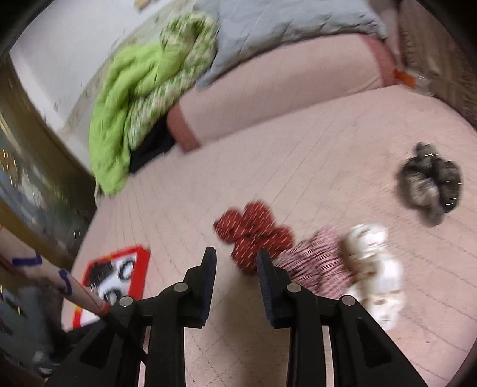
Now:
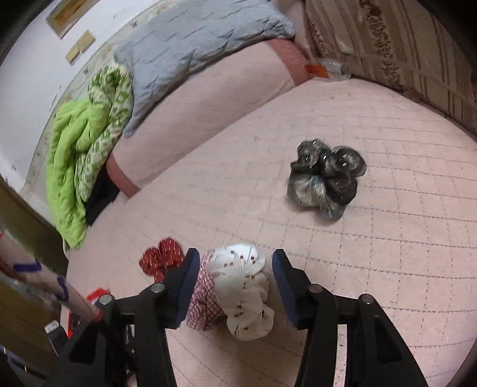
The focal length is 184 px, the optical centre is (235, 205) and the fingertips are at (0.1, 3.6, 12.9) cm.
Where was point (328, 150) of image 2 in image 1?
[441, 158]
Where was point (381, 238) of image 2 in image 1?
[464, 250]
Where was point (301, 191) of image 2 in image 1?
[416, 188]
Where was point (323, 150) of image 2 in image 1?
[438, 156]
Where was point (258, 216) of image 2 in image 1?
[367, 201]
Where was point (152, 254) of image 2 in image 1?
[236, 218]
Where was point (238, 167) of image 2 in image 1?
[339, 146]
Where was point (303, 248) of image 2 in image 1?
[410, 244]
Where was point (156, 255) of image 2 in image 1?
[240, 220]
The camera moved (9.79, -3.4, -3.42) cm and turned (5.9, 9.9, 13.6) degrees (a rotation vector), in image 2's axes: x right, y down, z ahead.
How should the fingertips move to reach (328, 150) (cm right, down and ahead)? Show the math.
In image 1: (441, 158)
Lens distortion: too large to triangulate
Depth ~ 18.2 cm
Right of the camera ~ 10.6 cm
Down from the camera ~ -6.2 cm
Offset = (right, down, depth) - fingertips = (10.6, -6.2, 18.2) - (0.1, 3.6, 12.9) = (10.5, -9.8, 5.3) cm
If I closed now, would that point be between the fingertips? no
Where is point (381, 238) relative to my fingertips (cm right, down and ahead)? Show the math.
In image 1: (464, 250)
Lens distortion: too large to triangulate
Depth ~ 14.2 cm
Right of the camera ~ 15.1 cm
Down from the camera ~ 3.4 cm
Offset = (right, down, depth) - fingertips = (15.1, 3.4, 14.2) - (0.1, 3.6, 12.9) = (15.0, -0.2, 1.3) cm
If I closed now, would that point be between the fingertips? no
